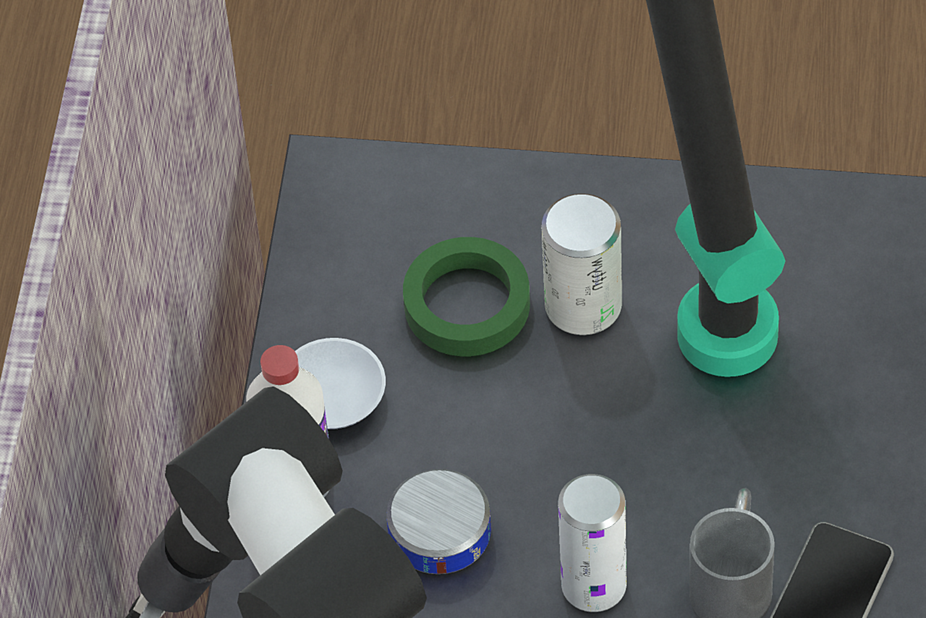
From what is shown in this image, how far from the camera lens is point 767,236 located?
3.141 metres

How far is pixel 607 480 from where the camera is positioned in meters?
3.039

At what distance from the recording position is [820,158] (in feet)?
14.254

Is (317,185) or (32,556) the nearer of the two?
(32,556)

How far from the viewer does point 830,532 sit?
315.0 cm

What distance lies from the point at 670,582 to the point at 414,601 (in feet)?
1.897

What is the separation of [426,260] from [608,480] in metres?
0.351

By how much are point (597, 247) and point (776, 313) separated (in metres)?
0.175

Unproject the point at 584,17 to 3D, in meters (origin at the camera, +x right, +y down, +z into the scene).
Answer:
(0.141, -0.339, 4.476)

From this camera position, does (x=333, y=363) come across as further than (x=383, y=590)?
Yes

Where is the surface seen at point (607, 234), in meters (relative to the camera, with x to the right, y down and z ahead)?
(0.120, -0.062, 3.191)

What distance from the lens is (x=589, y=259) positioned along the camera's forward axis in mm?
3187

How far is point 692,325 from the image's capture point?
324.0 centimetres

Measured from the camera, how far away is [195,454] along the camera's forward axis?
2.746 metres

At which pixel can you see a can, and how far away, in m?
(582, 263), 3.190 m

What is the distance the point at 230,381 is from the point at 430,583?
400 mm

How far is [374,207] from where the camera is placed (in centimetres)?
336.9
